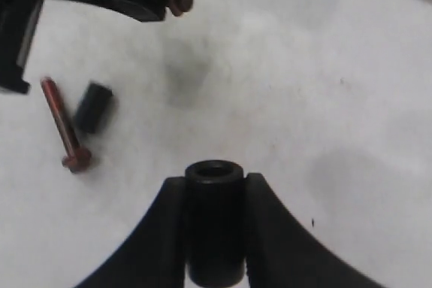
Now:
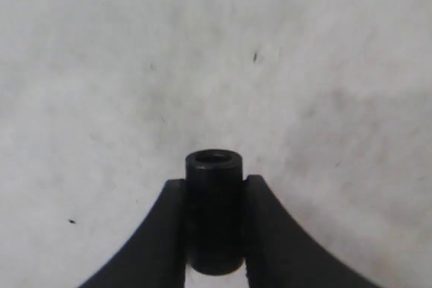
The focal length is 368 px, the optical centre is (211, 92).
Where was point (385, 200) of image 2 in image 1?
[229, 42]
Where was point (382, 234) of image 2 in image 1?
[222, 68]
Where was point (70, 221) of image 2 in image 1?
out of view
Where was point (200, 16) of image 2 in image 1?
out of view
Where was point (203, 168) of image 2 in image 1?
on the gripper
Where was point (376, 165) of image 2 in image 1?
[227, 16]
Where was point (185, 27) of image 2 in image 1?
out of view
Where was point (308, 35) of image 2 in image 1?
out of view
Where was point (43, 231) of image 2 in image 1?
out of view
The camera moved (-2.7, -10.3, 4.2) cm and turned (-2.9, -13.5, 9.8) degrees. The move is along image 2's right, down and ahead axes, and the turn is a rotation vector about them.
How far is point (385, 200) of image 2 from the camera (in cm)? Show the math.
Same point in image 1: (229, 42)
Lens distortion: small
Corrected for the turn = (229, 42) rotated by (2.9, 13.5, -9.8) degrees = (308, 11)
Disparity in y = 11 - 200 = -189 px
Pixels from centre = 11 - 92 = -81 px
Depth = (focal length * move down - pixels from centre * move ahead) / disparity = (368 * (-10.3) - (-81) * 4.2) / (-189) = (-3790.4 - (-340.2)) / (-189) = -3450.2 / (-189) = 18.3 cm
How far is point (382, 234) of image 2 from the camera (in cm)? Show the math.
Same point in image 1: (222, 68)
Lens distortion: small
Corrected for the turn = (222, 68) rotated by (2.9, 13.5, -9.8) degrees = (305, 39)
Disparity in y = 39 - 234 = -195 px
Pixels from centre = 39 - 92 = -53 px
Depth = (focal length * move down - pixels from centre * move ahead) / disparity = (368 * (-10.3) - (-53) * 4.2) / (-195) = (-3790.4 - (-222.6)) / (-195) = -3567.8 / (-195) = 18.3 cm
